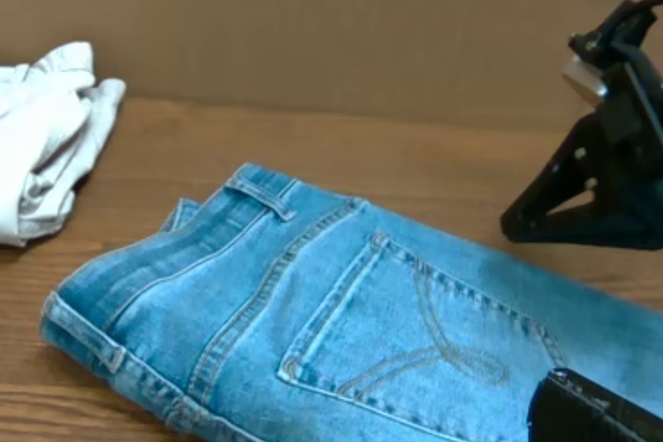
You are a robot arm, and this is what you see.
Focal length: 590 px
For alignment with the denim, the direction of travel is right.
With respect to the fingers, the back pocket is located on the right.
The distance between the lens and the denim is 30.0 cm.
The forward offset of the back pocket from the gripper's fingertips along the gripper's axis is 16.7 cm.
